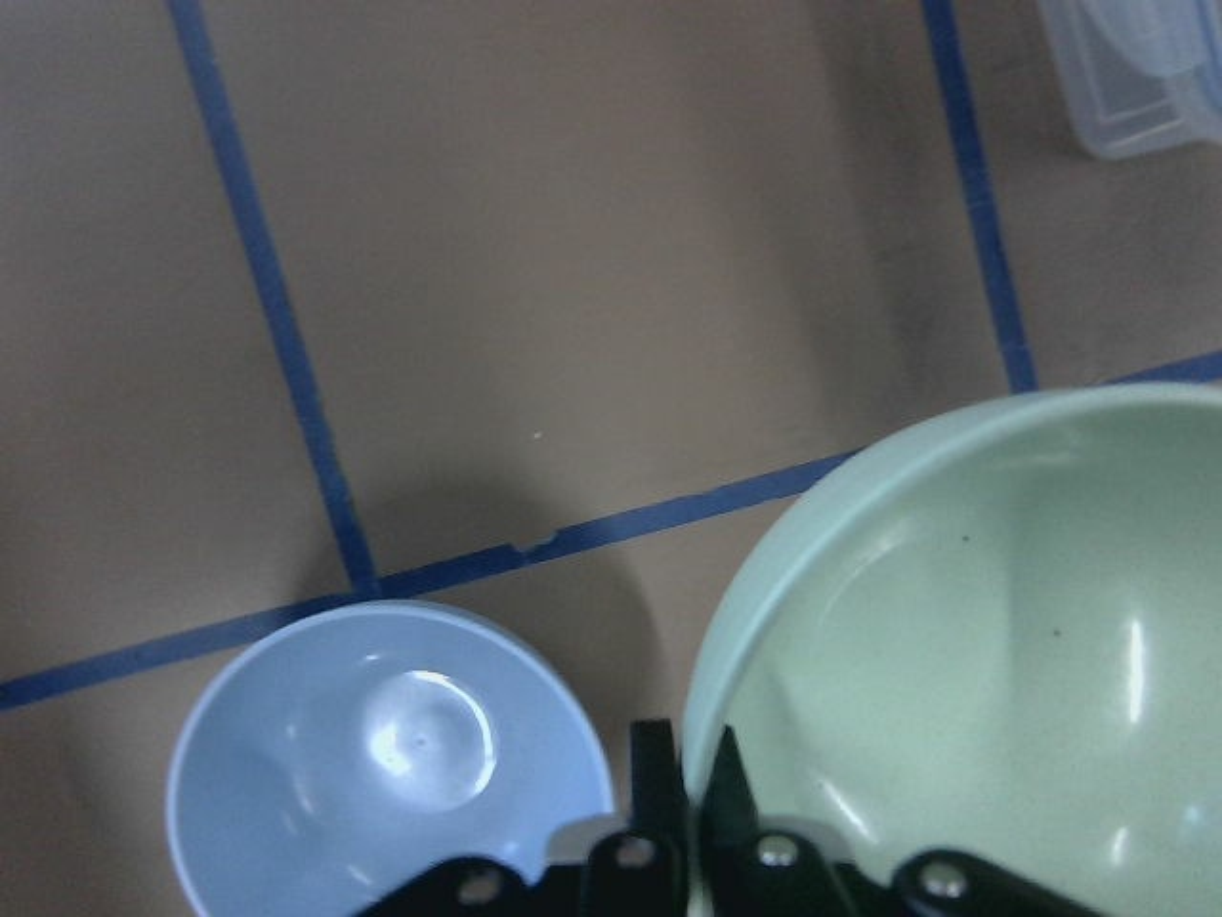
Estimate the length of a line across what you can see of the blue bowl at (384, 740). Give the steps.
Actual size: about 12.8 cm
Opposite edges: (168, 796), (584, 714)
Size in pixels = sqrt((584 - 168)^2 + (796 - 714)^2) = 424 px
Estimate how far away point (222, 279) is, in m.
0.302
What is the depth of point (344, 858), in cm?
31.7
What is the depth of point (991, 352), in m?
0.314
